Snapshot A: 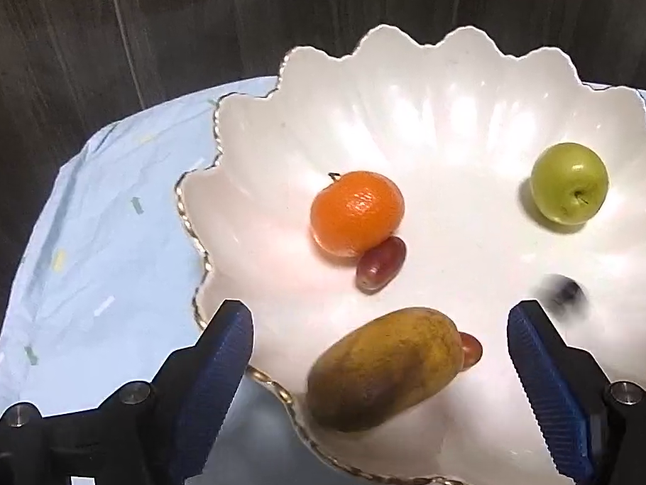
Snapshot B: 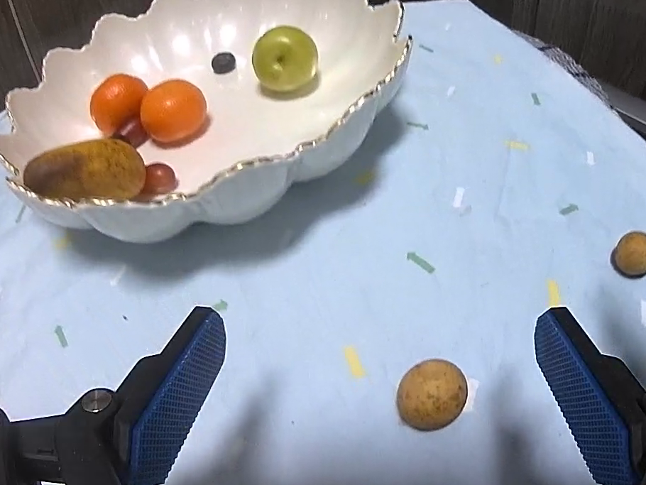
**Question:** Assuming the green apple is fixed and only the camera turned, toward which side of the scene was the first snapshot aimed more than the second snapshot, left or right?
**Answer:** left

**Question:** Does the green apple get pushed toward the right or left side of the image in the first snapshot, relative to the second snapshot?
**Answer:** right

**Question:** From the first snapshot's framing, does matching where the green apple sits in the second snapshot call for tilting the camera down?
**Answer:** yes

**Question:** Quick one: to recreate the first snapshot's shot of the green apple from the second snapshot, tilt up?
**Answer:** yes

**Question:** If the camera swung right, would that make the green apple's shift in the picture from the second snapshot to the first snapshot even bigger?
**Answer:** no

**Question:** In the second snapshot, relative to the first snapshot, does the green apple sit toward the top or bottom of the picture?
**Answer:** top

